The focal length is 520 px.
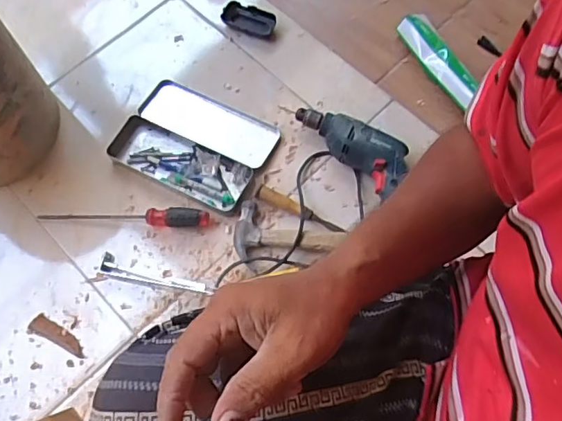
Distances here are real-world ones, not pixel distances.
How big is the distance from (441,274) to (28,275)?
27.89 inches

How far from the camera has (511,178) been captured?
382mm

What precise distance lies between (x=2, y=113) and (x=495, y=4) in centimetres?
98.8

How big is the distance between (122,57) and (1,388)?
2.056 feet

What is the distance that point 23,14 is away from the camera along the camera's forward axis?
1215 mm

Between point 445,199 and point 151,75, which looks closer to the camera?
point 445,199

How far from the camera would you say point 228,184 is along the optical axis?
92.4 centimetres

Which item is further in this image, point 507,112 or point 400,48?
point 400,48

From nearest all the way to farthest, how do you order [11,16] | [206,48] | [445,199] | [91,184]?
[445,199] → [91,184] → [206,48] → [11,16]

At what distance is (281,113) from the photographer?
0.959 meters

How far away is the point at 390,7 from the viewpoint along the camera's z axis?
3.741 ft

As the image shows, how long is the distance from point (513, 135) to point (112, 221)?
2.348 feet

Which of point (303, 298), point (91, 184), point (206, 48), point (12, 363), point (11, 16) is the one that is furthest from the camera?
point (11, 16)

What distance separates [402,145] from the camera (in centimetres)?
88.4

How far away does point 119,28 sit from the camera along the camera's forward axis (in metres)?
1.119

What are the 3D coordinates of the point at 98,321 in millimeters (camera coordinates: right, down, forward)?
(-296, 180, 851)

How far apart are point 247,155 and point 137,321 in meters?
0.345

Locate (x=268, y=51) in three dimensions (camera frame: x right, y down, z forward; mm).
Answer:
(-24, -314, 1025)

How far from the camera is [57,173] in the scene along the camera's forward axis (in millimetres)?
937

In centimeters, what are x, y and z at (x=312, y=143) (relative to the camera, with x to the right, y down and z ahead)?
(5.7, -12.2, 94.7)

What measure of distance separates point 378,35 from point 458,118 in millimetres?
297

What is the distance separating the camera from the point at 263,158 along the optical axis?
38.00 inches
